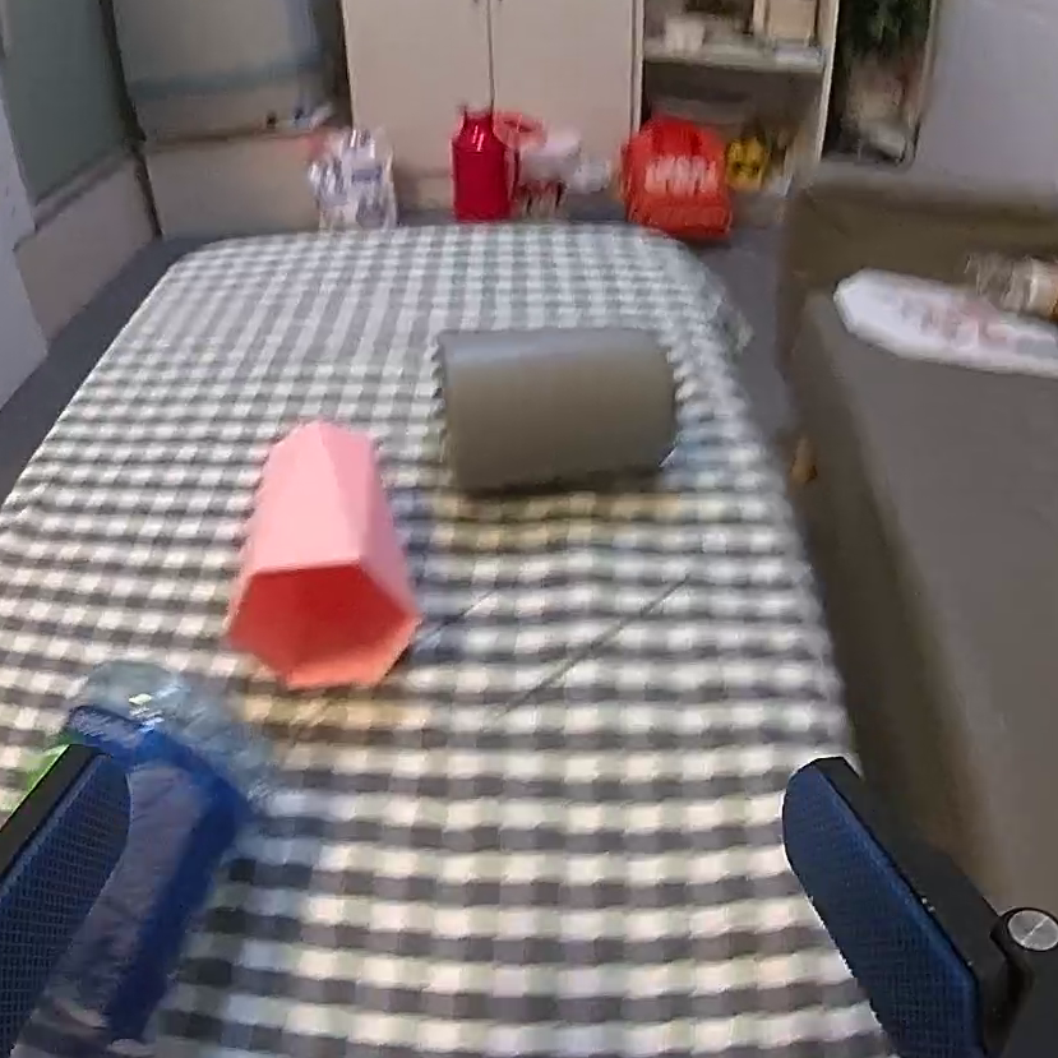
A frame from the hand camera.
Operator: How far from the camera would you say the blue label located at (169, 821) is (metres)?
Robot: about 0.192 metres
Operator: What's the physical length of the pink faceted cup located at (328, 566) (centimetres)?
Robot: about 10.5 centimetres
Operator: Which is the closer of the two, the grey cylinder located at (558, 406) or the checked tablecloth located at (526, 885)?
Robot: the checked tablecloth
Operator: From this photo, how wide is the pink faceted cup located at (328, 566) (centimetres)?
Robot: about 5.8 centimetres
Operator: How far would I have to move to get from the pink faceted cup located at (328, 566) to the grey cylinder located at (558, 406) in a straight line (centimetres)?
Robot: about 12.4 centimetres
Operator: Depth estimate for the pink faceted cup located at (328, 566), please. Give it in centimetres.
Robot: about 25.0 centimetres
